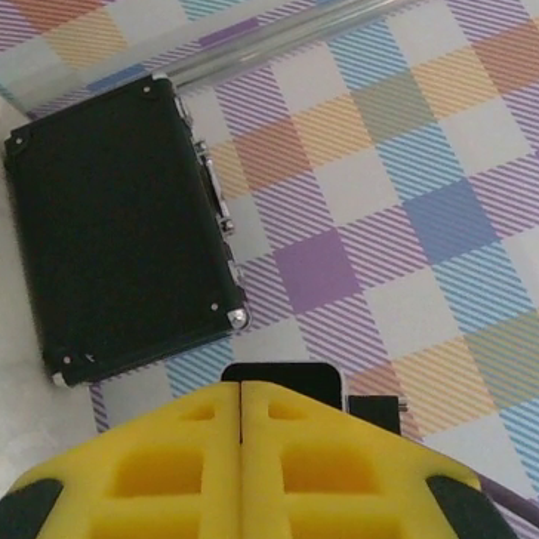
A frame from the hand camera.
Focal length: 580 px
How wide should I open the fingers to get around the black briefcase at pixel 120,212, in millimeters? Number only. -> 223
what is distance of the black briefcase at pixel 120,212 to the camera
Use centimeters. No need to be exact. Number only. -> 61
